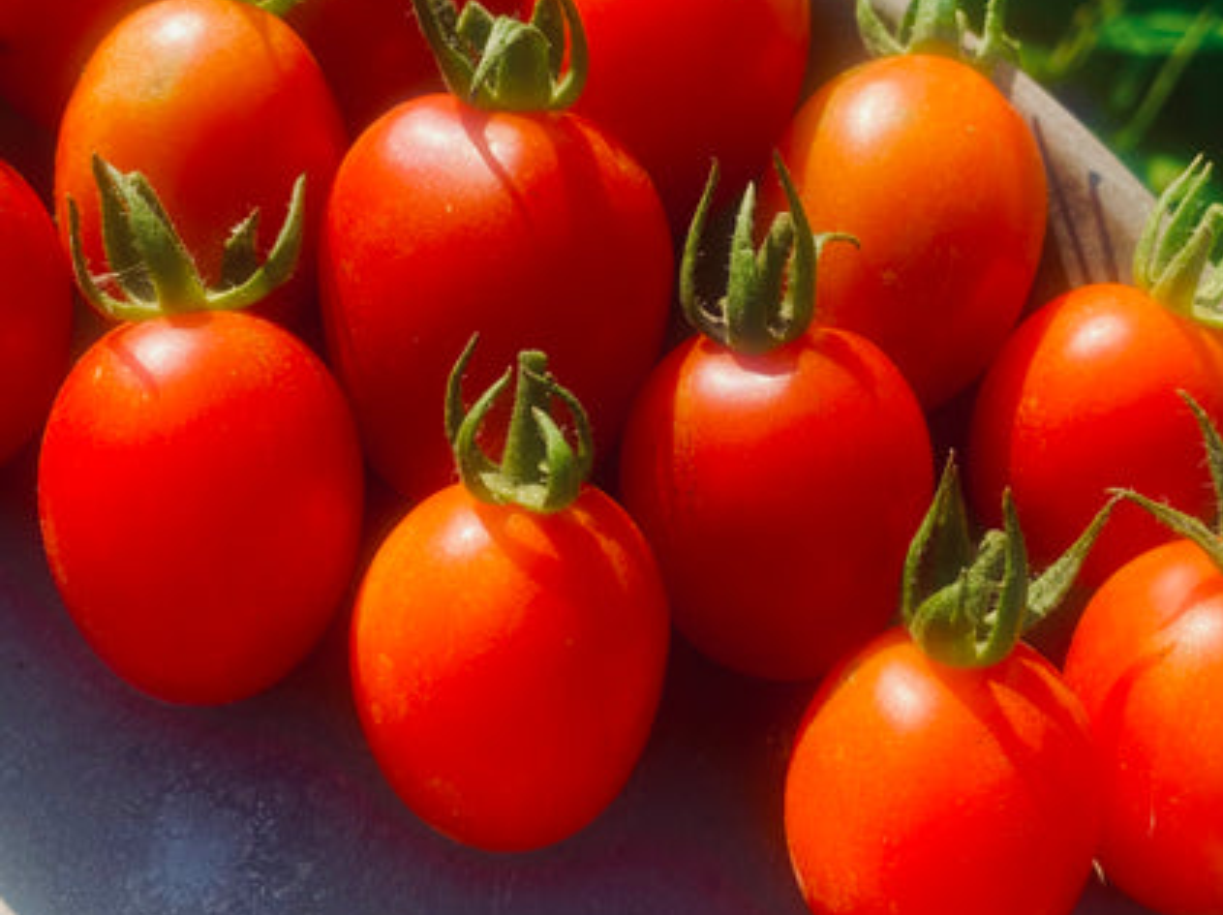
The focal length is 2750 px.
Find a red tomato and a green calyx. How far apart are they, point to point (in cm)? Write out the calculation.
Red tomato: pixel (486, 268), depth ≈ 27.6 cm
Green calyx: pixel (169, 259), depth ≈ 26.9 cm
Offset in the image plane ≈ 3.0 cm
Depth offset = 27.6 - 26.9 = 0.7 cm
Total distance = √(offset in the image plane² + depth offset²) = √(3.0² + 0.7²) = 3.1 cm
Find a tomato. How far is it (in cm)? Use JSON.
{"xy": [509, 660], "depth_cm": 26.0}
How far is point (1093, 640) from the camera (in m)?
0.279
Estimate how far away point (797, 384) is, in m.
0.273
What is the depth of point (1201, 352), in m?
0.289
